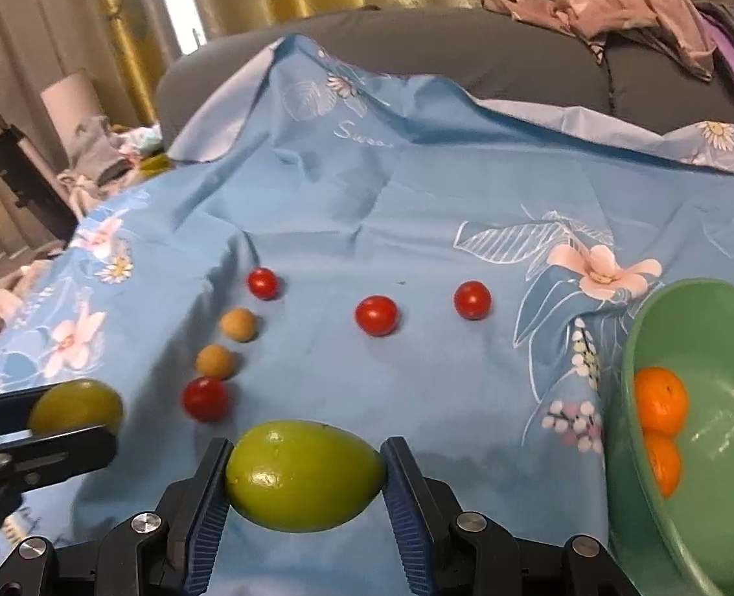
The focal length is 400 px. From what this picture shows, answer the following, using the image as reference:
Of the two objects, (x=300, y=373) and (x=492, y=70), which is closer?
(x=300, y=373)

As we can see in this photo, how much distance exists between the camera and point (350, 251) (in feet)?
1.116

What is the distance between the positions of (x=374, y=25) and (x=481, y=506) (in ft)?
2.056

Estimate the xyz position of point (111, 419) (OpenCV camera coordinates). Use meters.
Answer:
(-0.098, 0.045, 0.125)

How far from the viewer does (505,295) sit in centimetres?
29.4

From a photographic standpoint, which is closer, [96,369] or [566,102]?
[96,369]

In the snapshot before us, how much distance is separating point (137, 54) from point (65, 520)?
1219 mm

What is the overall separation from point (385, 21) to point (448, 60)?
12.4cm

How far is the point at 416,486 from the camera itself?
3.54 inches

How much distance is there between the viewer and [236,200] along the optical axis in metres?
0.461

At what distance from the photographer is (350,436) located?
4.15 inches

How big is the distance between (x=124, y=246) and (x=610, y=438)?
1.576ft

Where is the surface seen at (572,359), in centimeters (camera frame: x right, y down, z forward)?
(12.2, 3.3, 21.2)

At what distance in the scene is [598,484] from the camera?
0.498ft

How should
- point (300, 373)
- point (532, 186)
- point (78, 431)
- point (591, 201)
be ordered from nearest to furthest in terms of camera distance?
point (78, 431) < point (300, 373) < point (591, 201) < point (532, 186)

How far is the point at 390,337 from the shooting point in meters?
0.283

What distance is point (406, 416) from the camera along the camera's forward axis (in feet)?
0.764
